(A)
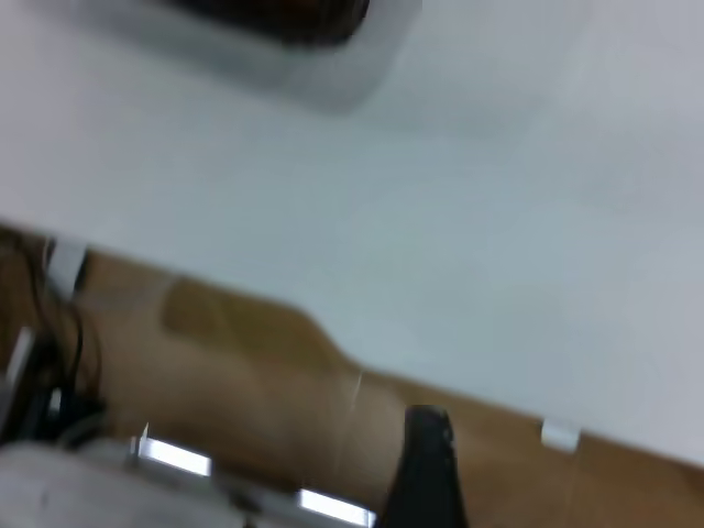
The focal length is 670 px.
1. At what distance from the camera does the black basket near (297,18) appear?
The camera is 0.420 m from the black basket near (297,18).
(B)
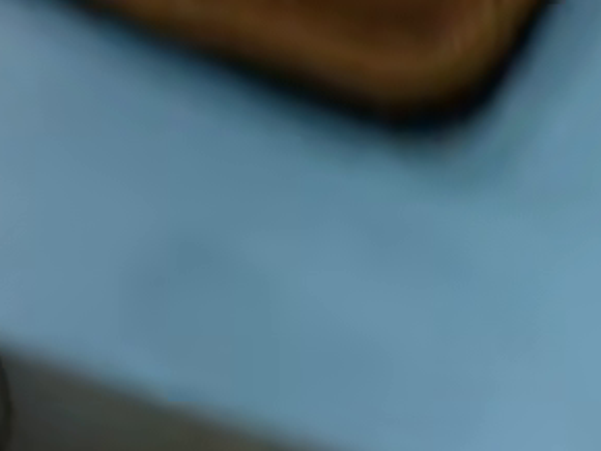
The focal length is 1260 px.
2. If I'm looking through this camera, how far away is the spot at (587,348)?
The spot at (587,348) sits about 0.535 m away.
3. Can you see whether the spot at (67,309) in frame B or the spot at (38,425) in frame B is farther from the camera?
The spot at (38,425) in frame B, I'd say.
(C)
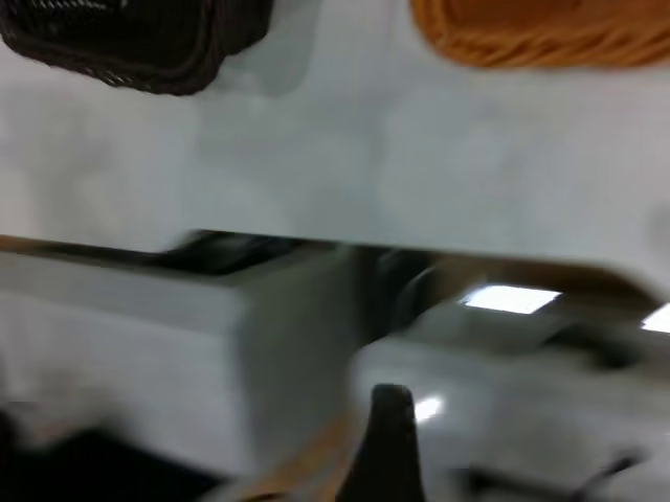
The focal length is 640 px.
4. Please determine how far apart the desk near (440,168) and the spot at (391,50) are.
Estimated: 0.079 m.
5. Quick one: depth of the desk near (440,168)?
0.393 m.
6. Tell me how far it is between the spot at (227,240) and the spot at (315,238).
Roughly 0.090 m in a straight line.
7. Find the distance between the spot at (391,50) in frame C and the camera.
Looks like 0.395 m.
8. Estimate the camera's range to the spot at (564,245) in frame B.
Maybe 0.548 m.
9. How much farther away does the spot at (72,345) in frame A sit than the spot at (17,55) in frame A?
The spot at (72,345) in frame A is 1.018 m farther back.
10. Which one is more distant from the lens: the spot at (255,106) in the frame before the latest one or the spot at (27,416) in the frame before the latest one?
The spot at (27,416) in the frame before the latest one, it's more distant.
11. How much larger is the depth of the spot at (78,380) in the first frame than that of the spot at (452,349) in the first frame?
Around 1.066 m, I think.
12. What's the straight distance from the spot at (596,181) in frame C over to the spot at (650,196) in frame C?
0.028 m or so.
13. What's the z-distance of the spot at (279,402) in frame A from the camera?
Its depth is about 1.442 m.
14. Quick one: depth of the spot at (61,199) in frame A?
The camera is 0.477 m from the spot at (61,199) in frame A.
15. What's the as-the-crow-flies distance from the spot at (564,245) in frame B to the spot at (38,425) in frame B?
Around 1.207 m, point to point.
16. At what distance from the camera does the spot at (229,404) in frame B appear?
Depth: 0.568 m.
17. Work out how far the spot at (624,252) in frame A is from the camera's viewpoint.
Somewhere near 0.425 m.
